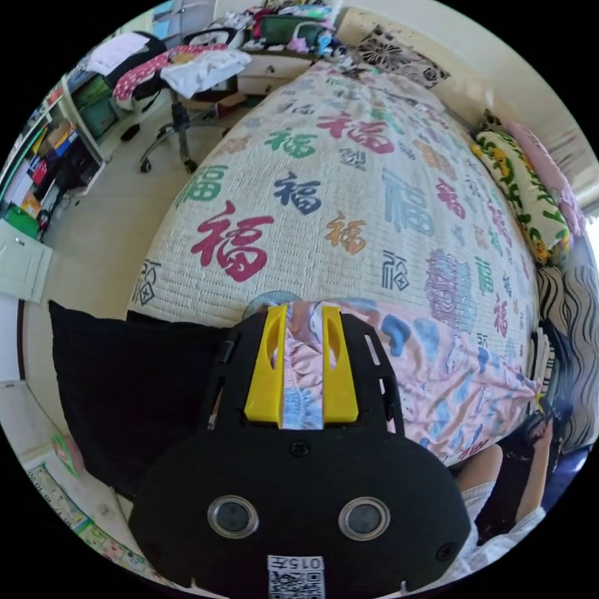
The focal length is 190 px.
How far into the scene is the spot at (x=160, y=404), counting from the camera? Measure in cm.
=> 12.0
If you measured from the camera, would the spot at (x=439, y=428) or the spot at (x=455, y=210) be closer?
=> spot at (x=439, y=428)
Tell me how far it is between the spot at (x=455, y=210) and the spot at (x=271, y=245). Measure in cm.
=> 48.7
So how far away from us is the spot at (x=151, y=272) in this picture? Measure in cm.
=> 21.7
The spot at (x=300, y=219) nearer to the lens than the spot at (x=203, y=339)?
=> nope
